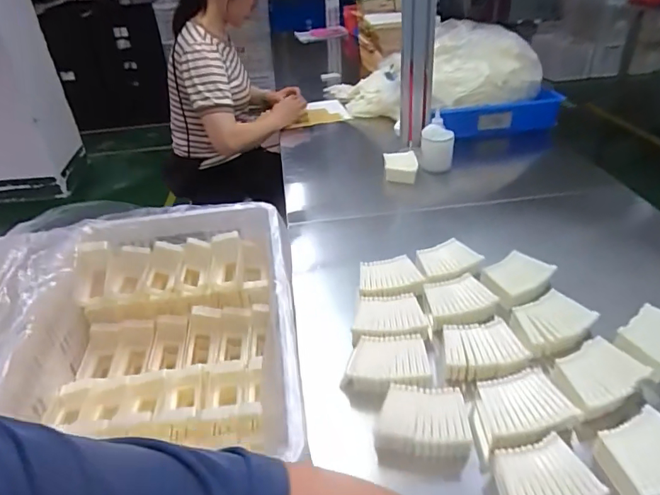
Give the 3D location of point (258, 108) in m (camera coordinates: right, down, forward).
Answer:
(-0.260, -0.506, 1.703)

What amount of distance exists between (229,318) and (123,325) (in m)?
0.180

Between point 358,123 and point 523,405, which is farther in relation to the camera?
point 358,123

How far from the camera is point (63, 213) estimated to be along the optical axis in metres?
0.836

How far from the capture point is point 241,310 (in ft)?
2.664

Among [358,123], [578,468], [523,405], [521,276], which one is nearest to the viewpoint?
[578,468]

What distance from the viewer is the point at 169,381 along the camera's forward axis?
71.8 cm

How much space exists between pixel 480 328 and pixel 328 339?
90.3cm

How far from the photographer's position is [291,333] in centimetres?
59.0

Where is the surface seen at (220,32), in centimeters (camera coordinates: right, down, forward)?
(-38.2, -74.9, 163.0)

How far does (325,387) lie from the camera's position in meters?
1.571

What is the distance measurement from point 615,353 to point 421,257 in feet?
1.174

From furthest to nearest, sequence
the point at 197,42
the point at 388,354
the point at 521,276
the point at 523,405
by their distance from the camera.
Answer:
the point at 197,42 → the point at 521,276 → the point at 388,354 → the point at 523,405

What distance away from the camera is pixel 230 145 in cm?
153.8

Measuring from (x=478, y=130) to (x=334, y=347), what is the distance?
81.9cm

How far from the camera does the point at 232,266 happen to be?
0.881m

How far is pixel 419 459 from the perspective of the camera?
1.975ft

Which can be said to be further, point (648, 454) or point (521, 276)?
point (521, 276)

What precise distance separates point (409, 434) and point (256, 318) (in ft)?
1.116

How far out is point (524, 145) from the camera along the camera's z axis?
153.0cm

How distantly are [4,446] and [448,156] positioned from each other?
4.041 ft

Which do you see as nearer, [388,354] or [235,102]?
[388,354]

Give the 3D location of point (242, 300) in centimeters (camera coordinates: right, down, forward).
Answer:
(-15.1, 9.1, 81.3)
